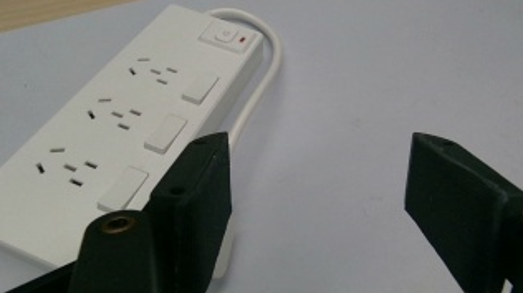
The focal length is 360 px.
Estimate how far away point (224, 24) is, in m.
0.29
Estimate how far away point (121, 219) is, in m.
0.07
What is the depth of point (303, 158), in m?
0.25
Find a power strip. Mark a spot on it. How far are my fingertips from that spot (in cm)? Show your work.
Where the fingertips would meet: at (326, 163), depth ~ 11.2 cm
Power strip: at (83, 171), depth ~ 20.3 cm
Forward = object depth - fingertip depth = 20.3 - 11.2 = 9.1 cm
Right of the fingertips ~ -13.0 cm
Down from the fingertips ~ 0.6 cm
Straight-line distance = sqrt(forward**2 + right**2 + down**2) = sqrt(9.1**2 + (-13.0)**2 + 0.6**2) = 15.9 cm
